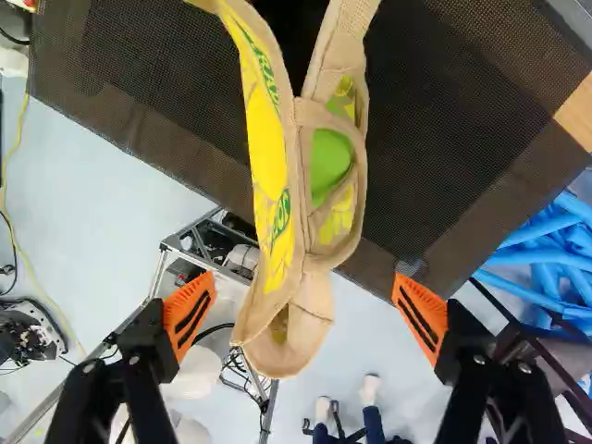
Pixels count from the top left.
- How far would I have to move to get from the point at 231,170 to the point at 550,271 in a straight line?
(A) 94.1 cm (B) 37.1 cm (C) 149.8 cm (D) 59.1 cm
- C
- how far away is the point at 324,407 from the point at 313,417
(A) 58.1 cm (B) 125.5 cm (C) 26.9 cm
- C
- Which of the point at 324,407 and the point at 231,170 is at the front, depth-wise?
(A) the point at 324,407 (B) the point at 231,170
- B
